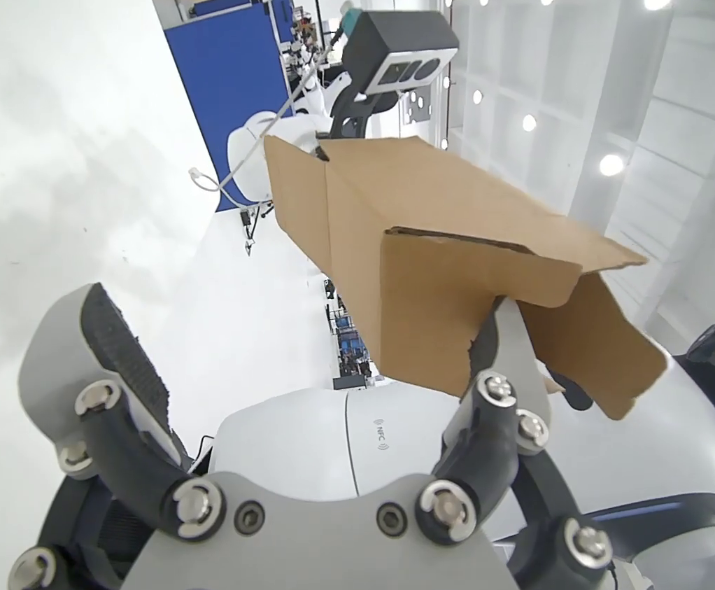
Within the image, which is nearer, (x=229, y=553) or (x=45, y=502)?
(x=229, y=553)

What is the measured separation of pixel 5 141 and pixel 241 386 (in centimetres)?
255.5

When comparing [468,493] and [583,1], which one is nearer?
[468,493]

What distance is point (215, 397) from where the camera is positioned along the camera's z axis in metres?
2.08

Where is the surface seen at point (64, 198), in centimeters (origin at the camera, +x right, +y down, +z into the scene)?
(-25.2, -8.3, 25.2)

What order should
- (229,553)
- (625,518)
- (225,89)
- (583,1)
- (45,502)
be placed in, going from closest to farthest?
(229,553), (45,502), (625,518), (225,89), (583,1)

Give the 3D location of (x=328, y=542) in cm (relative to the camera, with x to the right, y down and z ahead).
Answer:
(-0.5, 4.2, 5.7)

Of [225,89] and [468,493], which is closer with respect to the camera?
[468,493]

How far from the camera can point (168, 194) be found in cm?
43.5

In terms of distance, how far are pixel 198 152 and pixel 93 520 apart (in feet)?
2.04

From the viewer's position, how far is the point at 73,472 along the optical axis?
0.210 ft

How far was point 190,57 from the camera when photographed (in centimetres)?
93.0

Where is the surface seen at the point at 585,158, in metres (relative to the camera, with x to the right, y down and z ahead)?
(2.982, -1.789, 4.535)

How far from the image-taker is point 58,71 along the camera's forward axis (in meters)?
0.26

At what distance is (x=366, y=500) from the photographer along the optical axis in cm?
6.3

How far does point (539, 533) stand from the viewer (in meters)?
0.07

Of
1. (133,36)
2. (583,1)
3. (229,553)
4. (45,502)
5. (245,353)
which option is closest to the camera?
(229,553)

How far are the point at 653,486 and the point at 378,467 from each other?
27.1 centimetres

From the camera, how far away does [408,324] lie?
14.7cm

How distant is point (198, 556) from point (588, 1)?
224.54 inches

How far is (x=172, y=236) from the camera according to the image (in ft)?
1.41

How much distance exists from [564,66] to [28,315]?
19.240ft

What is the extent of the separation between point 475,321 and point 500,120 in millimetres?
6707
